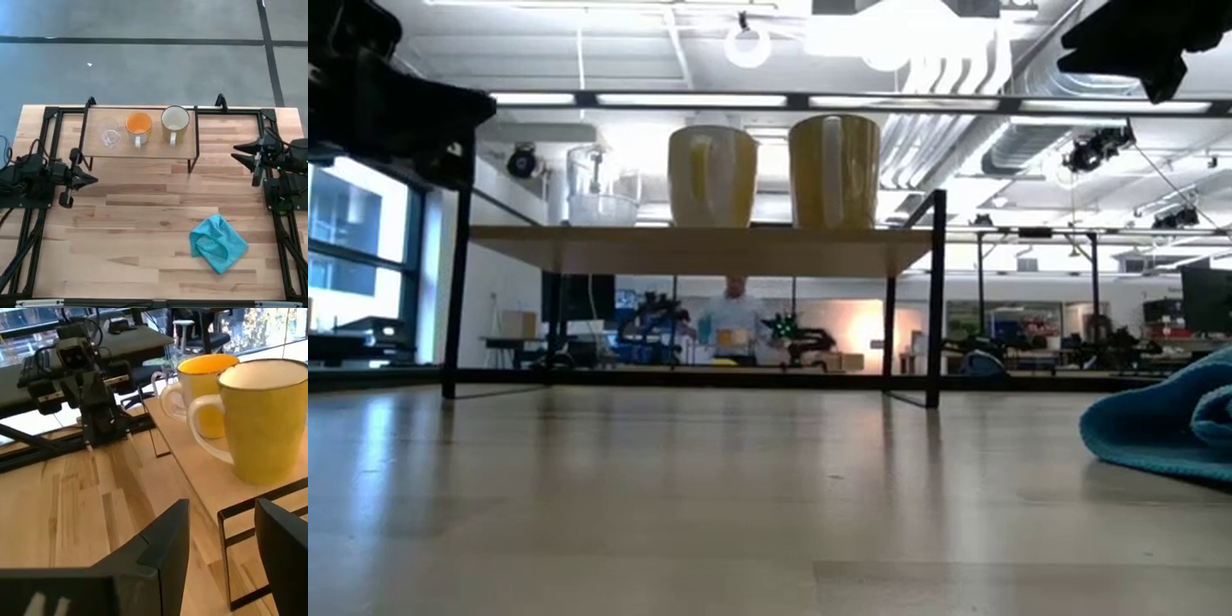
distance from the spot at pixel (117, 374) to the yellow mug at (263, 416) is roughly 0.38 meters
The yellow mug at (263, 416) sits 0.25 meters from the camera.
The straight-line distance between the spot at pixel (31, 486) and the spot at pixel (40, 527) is 0.16 meters.
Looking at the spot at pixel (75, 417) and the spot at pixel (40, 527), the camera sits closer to the spot at pixel (40, 527).
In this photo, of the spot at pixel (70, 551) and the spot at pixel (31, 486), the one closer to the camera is the spot at pixel (70, 551).
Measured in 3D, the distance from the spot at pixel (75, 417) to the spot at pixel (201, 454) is 0.68 meters.
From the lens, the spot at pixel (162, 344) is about 1.08 meters away.
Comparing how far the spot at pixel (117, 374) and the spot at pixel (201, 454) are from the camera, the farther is the spot at pixel (117, 374).
